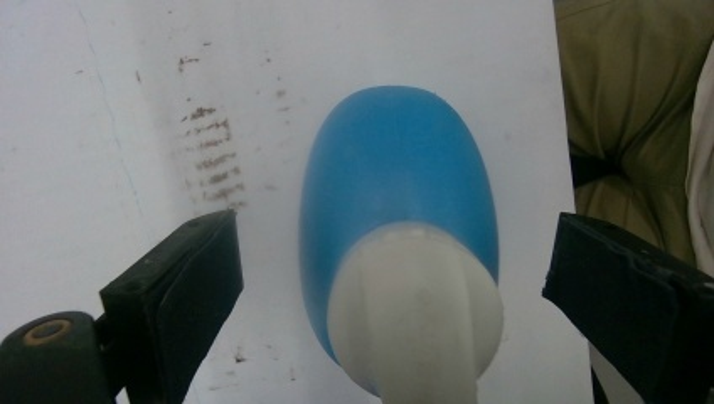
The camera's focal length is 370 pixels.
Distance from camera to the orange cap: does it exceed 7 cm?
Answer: orange cap not found
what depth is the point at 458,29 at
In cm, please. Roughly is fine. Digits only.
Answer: 24
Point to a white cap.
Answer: 413,307
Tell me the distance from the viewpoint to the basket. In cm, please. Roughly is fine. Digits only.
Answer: basket not visible
